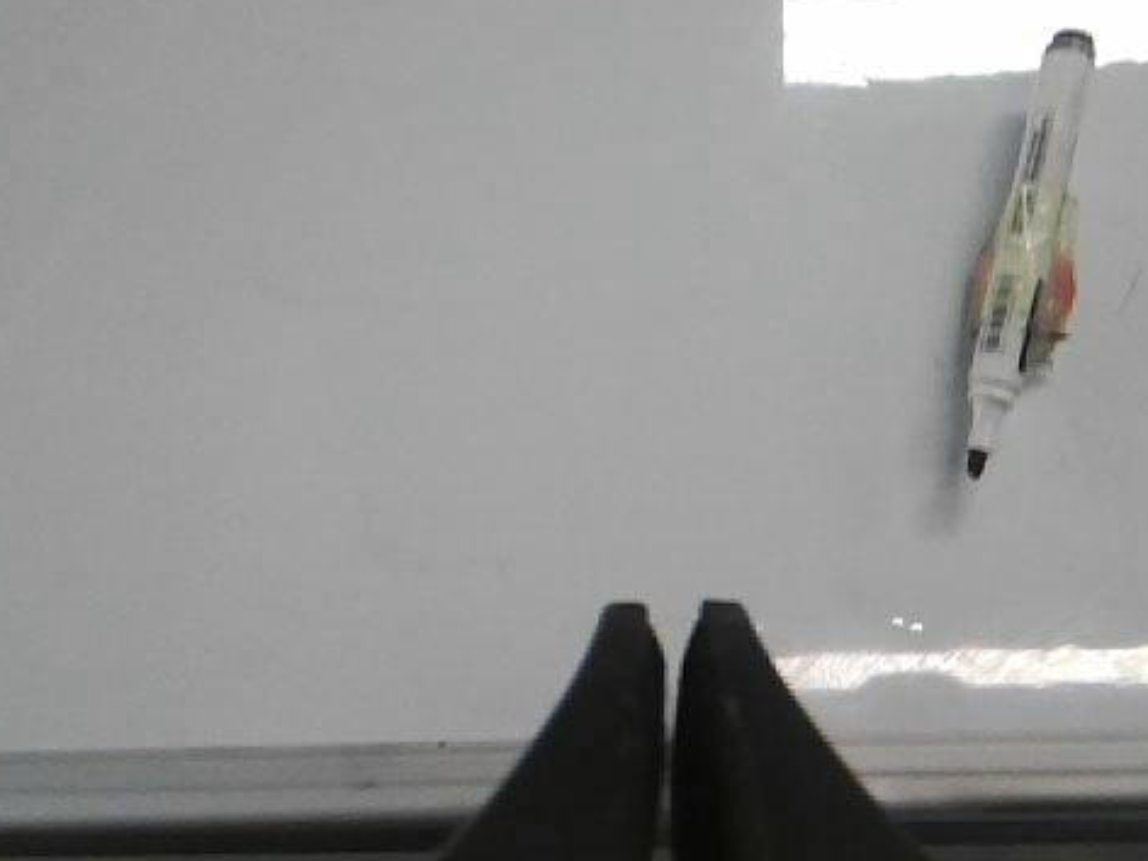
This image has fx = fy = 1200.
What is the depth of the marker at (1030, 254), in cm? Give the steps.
Physical span ≈ 2.7 cm
Edge pixels: (985, 249), (1074, 259)
Span in the image = √((1074 - 985)² + (259 - 249)²) = 90 px
Depth = focal length × physical span / span in the image = 1200 × 2.7 / 90 = 36.0 cm
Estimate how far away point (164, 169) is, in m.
0.38
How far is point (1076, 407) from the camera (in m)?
0.35
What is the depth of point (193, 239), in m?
0.37
